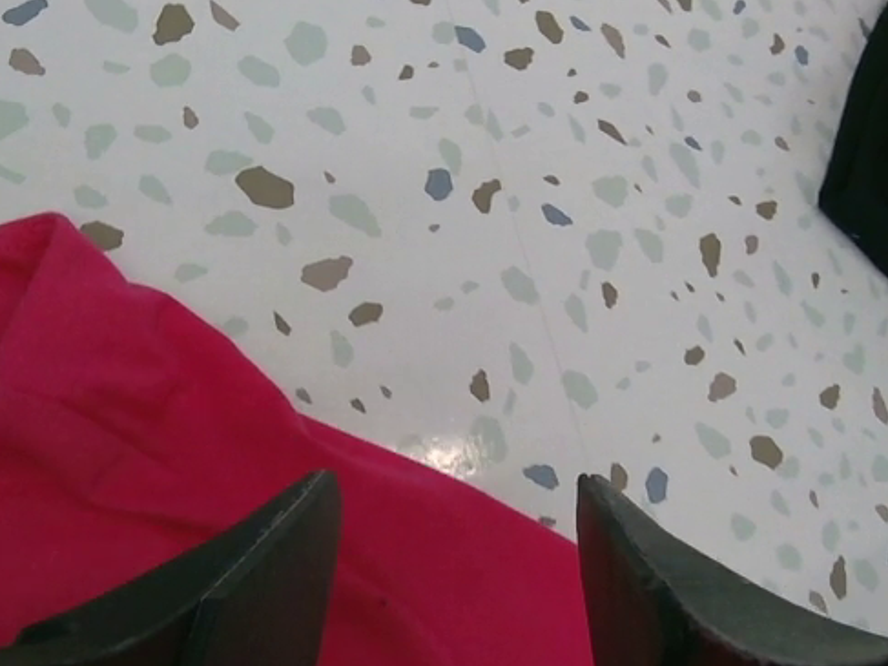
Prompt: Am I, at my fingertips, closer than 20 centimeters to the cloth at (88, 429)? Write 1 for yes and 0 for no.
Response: 1

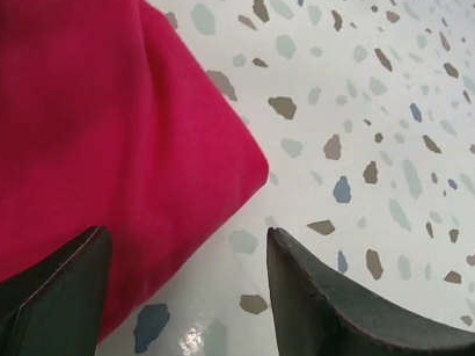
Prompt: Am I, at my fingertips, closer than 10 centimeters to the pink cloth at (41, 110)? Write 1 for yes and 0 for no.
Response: 1

